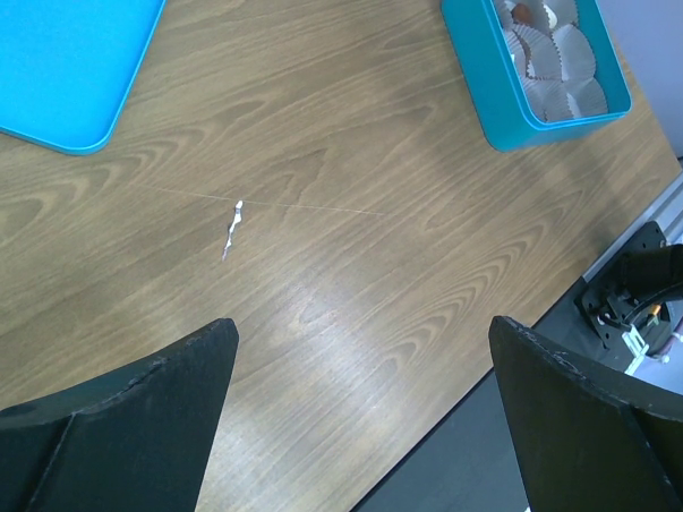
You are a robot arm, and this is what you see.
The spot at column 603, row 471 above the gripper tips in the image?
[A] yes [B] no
[B] no
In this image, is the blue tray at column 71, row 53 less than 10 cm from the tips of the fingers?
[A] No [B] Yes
[A] No
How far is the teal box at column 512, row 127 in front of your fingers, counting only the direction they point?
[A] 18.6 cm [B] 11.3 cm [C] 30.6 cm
[C] 30.6 cm
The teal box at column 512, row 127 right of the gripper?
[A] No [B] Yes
[B] Yes
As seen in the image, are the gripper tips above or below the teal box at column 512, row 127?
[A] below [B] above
[A] below
